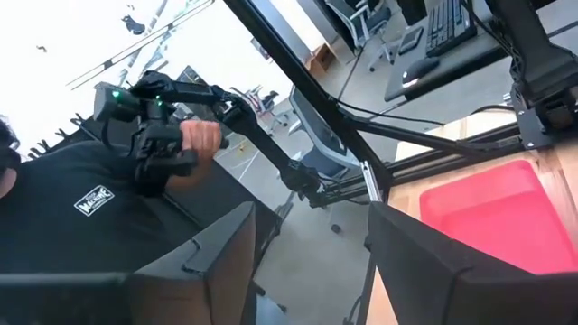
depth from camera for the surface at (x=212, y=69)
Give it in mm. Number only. 4909
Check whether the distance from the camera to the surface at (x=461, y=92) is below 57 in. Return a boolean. false
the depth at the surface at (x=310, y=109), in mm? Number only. 1977
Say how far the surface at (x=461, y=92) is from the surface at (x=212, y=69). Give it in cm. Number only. 387.9
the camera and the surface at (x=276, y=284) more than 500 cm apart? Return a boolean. false
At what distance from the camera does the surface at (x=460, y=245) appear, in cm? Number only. 7.2
